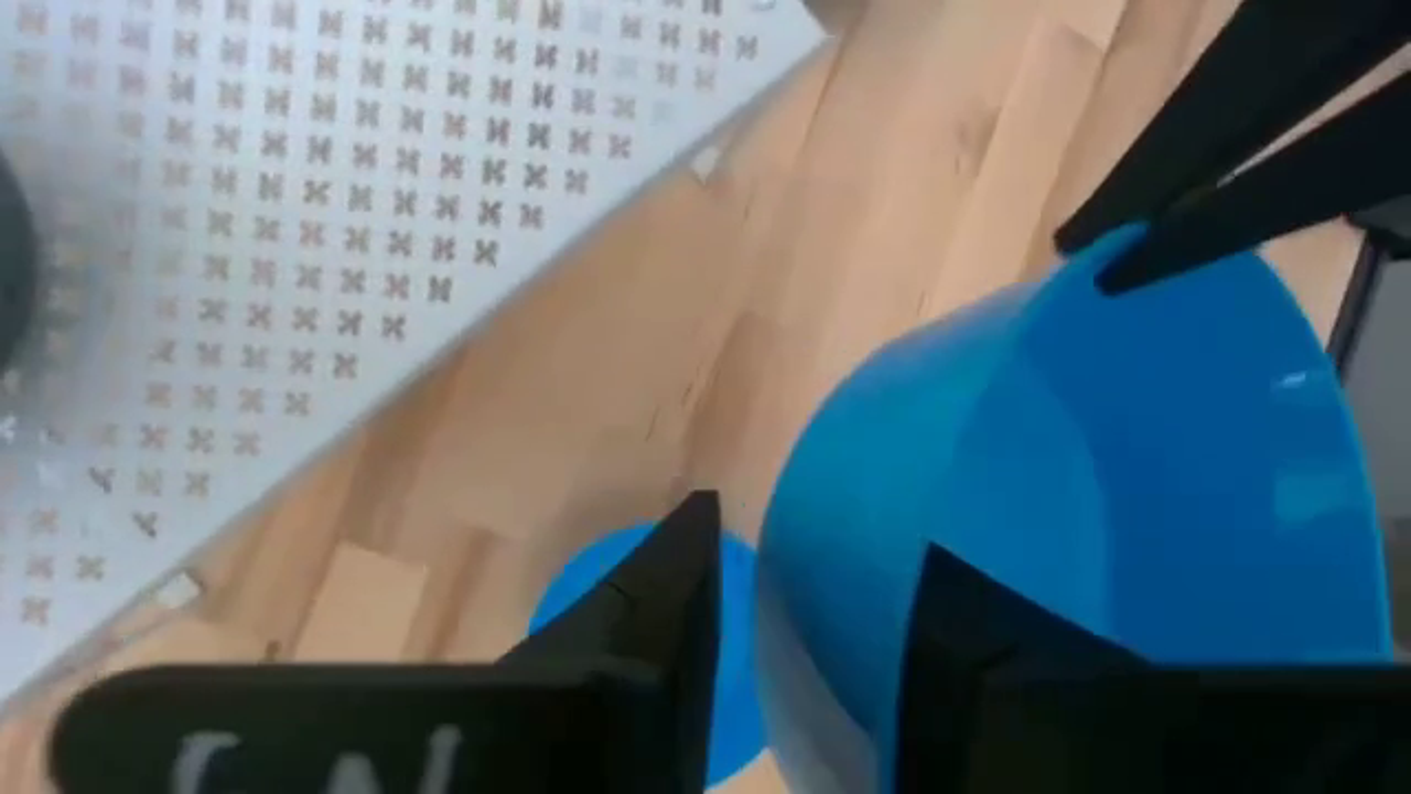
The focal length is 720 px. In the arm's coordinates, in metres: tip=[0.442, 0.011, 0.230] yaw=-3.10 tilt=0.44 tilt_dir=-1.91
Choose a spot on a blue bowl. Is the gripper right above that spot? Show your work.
Blue bowl: pixel (1090, 437)
Spot straight below the gripper: (777, 528)
Error right in the picture ~ 0.081 m
Error up in the picture ~ 0.014 m
Picture right, in the arm's axes = (cos(yaw), sin(yaw)) = (cos(-3.10), sin(-3.10)) = (-0.999, -0.042)
Picture up, in the arm's axes = (-sin(yaw), cos(yaw)) = (0.042, -0.999)
Move = error right * picture right + error up * picture up = 0.081 * (-0.999, -0.042) + 0.014 * (0.042, -0.999) = (-0.080, -0.017) m
Target = tip + move = (0.442, 0.011) + (-0.080, -0.017) = (0.362, -0.006) m
Length of the move = sqrt((-0.080)**2 + (-0.017)**2) = 0.082 m
Lined up (within 0.02 m)? 0.082 >= 0.02, so no
